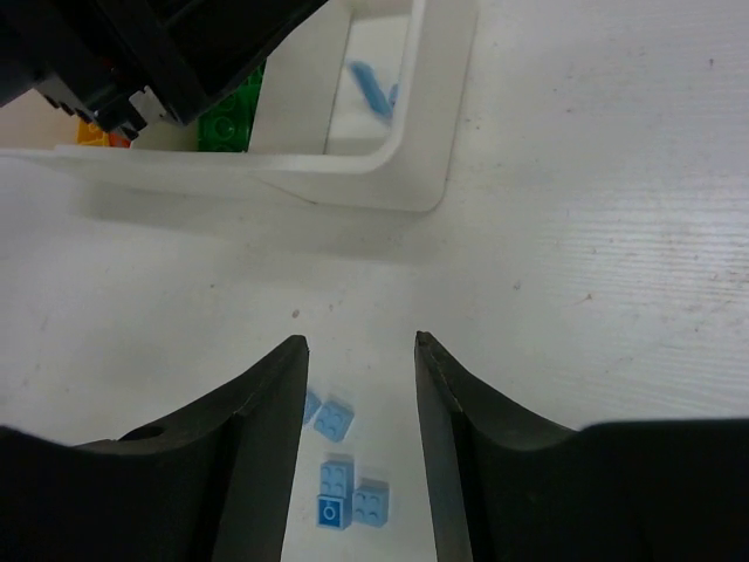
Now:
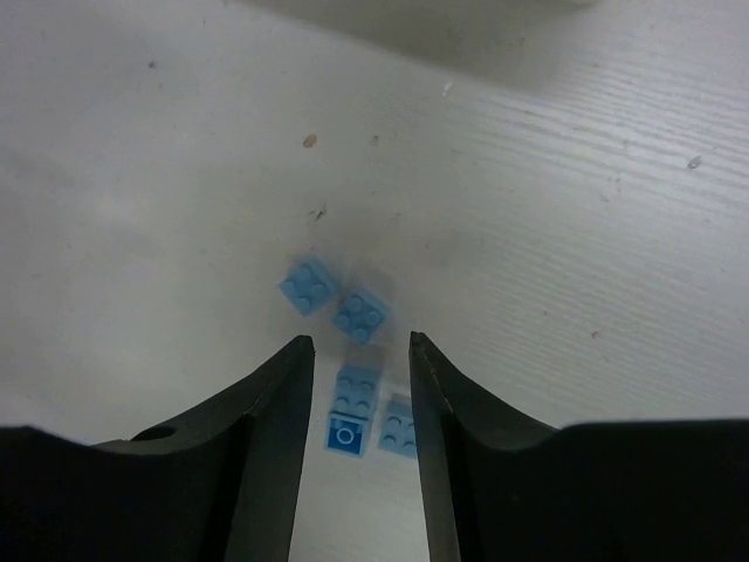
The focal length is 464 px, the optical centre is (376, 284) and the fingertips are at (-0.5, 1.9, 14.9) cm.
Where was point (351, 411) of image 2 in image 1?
[331, 492]
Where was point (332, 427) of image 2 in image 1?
[320, 507]
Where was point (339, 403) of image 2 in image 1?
[323, 487]
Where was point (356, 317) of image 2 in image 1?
[326, 421]
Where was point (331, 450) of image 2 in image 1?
[321, 526]
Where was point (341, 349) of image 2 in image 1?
[321, 448]
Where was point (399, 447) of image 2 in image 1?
[366, 518]
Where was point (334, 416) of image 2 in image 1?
[320, 497]
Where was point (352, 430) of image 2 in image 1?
[334, 507]
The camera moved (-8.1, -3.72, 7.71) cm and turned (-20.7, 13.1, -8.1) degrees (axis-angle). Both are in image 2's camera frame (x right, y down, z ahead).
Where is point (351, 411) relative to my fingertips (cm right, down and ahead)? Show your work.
Same point in image 1: (331, 492)
Lens distortion: small
Without the rotation = (331, 492) rotated by (20.7, -13.1, 8.1) degrees = (211, 302)
Shift in x = 211 - 351 = -140 px
Pixels from centre = 211 - 376 = -165 px
Depth = (focal length * move right - pixels from centre * move ahead) / shift = (464 * (-8.1) - (-165) * 7.71) / (-140) = (-3758.4 - (-1272.15)) / (-140) = -2486.25 / (-140) = 17.8 cm
Right of the camera = (x - centre x) * depth / focal length = (351 - 376) * 17.8 / 464 = -1.0 cm
Down from the camera = (y - centre y) * depth / focal length = (411 - 284) * 17.8 / 464 = 4.9 cm
Offset = (right, down, depth) - fingertips = (-1.0, 4.9, 17.8) - (-0.5, 1.9, 14.9) = (-0.5, 3.0, 2.9) cm
Between the fingers? no
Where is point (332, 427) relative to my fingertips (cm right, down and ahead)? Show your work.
Same point in image 1: (320, 507)
Lens distortion: small
Without the rotation = (320, 507) rotated by (20.7, -13.1, 8.1) degrees = (199, 314)
Shift in x = 199 - 332 = -133 px
Pixels from centre = 199 - 376 = -177 px
Depth = (focal length * move right - pixels from centre * move ahead) / shift = (464 * (-8.1) - (-177) * 7.71) / (-133) = (-3758.4 - (-1364.67)) / (-133) = -2393.73 / (-133) = 18.0 cm
Right of the camera = (x - centre x) * depth / focal length = (332 - 376) * 18.0 / 464 = -1.7 cm
Down from the camera = (y - centre y) * depth / focal length = (427 - 284) * 18.0 / 464 = 5.5 cm
Offset = (right, down, depth) - fingertips = (-1.7, 5.5, 18.0) - (-0.5, 1.9, 14.9) = (-1.2, 3.6, 3.1) cm
Between the fingers? no
